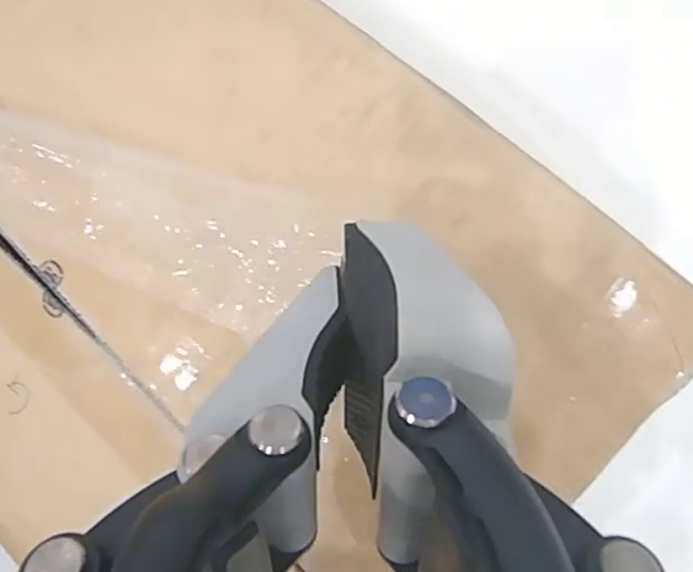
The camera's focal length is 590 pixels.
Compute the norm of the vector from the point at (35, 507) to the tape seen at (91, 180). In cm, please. About 12.4 cm
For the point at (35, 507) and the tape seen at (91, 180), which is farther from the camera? The point at (35, 507)
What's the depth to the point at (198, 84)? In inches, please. About 6.9 in
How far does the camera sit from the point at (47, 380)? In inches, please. About 8.3 in
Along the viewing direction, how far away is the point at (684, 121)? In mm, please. About 270 mm
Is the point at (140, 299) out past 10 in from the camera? No
